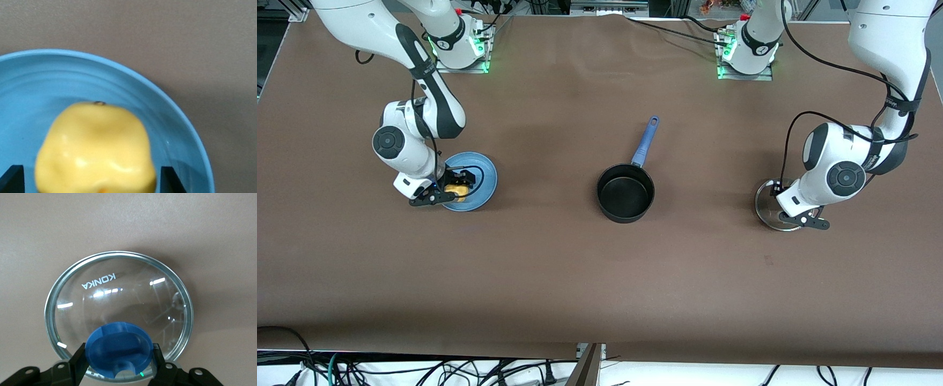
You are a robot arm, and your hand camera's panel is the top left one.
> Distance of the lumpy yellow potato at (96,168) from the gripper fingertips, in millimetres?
It measures 37 mm.
